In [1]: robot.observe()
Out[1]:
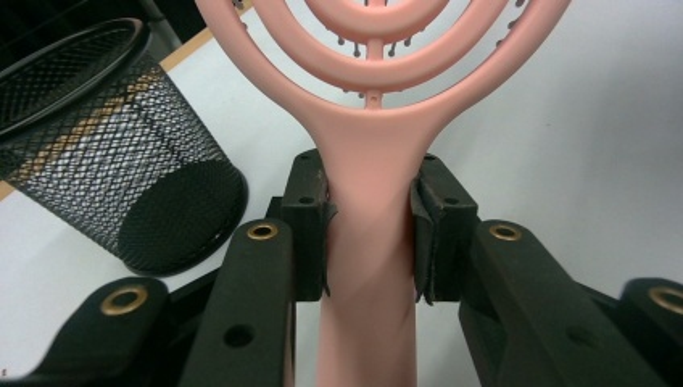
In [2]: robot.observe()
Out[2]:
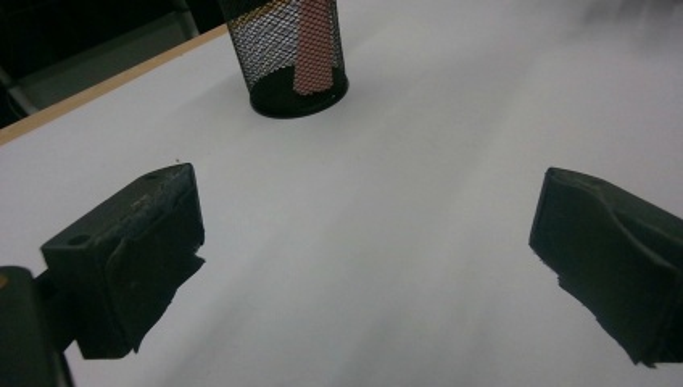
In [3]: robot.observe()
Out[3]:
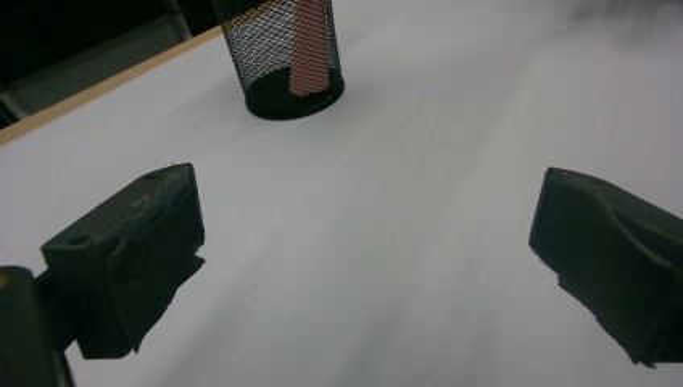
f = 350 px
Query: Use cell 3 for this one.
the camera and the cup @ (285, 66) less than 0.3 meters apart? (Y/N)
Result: Y
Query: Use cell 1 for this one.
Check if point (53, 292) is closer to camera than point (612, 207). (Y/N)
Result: N
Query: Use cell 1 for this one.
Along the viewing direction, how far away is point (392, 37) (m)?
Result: ~0.082 meters
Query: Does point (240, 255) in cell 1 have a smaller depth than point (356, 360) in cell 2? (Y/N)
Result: Y
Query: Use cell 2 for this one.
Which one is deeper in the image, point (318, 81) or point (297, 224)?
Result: Point (318, 81)
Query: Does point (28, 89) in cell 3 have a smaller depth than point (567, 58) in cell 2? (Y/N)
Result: N
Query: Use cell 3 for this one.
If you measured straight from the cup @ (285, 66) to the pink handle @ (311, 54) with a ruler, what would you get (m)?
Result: ~0.020 meters
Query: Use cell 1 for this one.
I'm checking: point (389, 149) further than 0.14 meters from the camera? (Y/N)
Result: N
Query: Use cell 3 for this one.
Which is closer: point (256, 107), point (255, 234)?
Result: Point (255, 234)
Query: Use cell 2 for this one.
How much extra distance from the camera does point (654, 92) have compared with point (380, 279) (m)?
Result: ~0.074 meters
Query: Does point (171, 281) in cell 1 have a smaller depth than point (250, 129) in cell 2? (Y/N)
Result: Y
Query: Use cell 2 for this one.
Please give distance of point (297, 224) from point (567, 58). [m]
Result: ~0.258 meters
